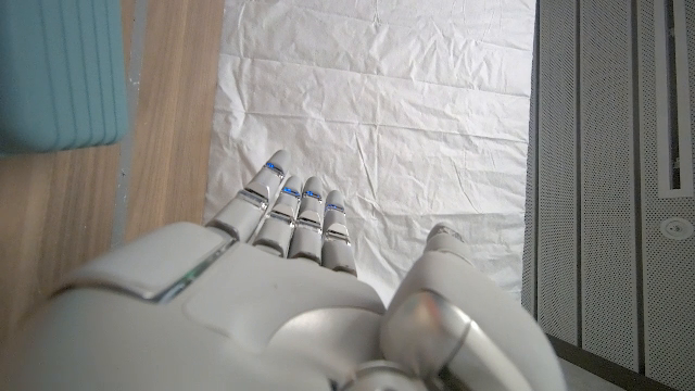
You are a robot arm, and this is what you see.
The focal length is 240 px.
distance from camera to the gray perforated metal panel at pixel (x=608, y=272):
105 centimeters
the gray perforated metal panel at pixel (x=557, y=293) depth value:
123 centimeters
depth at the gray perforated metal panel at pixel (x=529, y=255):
138 centimeters
